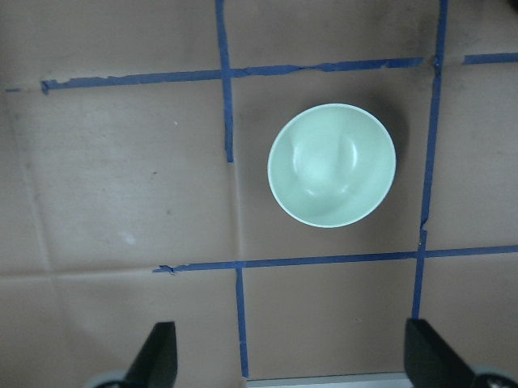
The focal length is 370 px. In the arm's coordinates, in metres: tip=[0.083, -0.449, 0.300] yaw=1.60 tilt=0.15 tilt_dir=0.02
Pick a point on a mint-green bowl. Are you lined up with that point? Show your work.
Mint-green bowl: pixel (332, 161)
Going straight down, the gripper lands at: (272, 191)
Error right in the picture ≈ 0.073 m
Error up in the picture ≈ 0.024 m
Picture right, in the arm's axes = (cos(yaw), sin(yaw)) = (cos(1.60), sin(1.60)) = (-0.029, 1.000)
Picture up, in the arm's axes = (-sin(yaw), cos(yaw)) = (-1.000, -0.029)
Move = error right · picture right + error up · picture up = 0.073 · (-0.029, 1.000) + 0.024 · (-1.000, -0.029) = (-0.026, 0.072) m
Target = tip + move = (0.083, -0.449) + (-0.026, 0.072) = (0.057, -0.377) m
Distance to move = √((-0.026)² + 0.072²) = 0.077 m
Lined up (within 0.02 m)? 0.077 ≥ 0.02, so no
